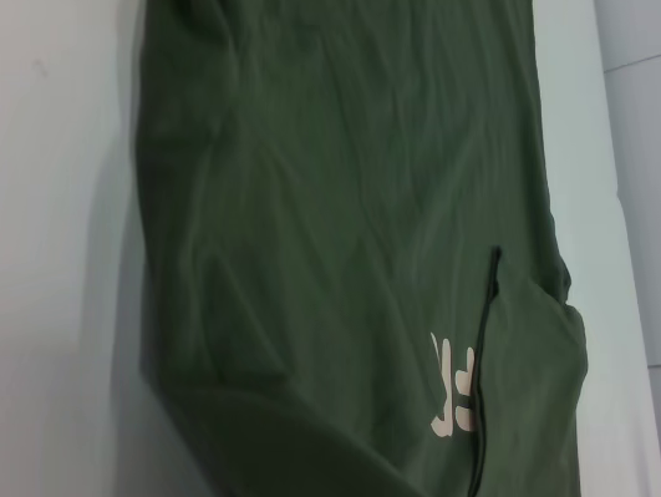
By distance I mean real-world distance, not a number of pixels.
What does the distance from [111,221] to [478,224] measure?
11.81 inches

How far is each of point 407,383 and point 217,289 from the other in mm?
135

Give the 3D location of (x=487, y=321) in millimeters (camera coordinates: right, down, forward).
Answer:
(92, 43, 451)

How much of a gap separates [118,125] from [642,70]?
89.7cm

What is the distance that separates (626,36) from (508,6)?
45.3 centimetres

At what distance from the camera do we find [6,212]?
0.610ft

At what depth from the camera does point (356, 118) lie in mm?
354

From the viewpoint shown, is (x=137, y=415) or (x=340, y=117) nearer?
(x=137, y=415)

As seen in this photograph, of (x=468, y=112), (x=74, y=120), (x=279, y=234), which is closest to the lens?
(x=74, y=120)

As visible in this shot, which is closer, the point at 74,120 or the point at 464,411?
the point at 74,120

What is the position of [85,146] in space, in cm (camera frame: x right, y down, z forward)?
(-6.9, -2.9, 21.2)

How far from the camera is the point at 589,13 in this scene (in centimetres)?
97.7

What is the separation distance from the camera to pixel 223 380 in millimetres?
218

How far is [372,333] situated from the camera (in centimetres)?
32.1

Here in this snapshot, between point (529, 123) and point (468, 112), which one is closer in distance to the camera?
point (468, 112)

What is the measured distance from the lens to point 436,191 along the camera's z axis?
424 mm

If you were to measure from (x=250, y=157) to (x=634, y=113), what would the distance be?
829 millimetres

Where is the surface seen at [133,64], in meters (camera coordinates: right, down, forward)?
(-0.062, -0.058, 0.236)

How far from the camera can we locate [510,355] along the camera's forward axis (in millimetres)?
462

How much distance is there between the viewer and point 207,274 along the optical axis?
0.725 ft

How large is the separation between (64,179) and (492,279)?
32.5cm

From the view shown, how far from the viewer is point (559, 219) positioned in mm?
657

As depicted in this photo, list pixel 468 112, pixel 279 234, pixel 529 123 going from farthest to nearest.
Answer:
pixel 529 123 > pixel 468 112 > pixel 279 234
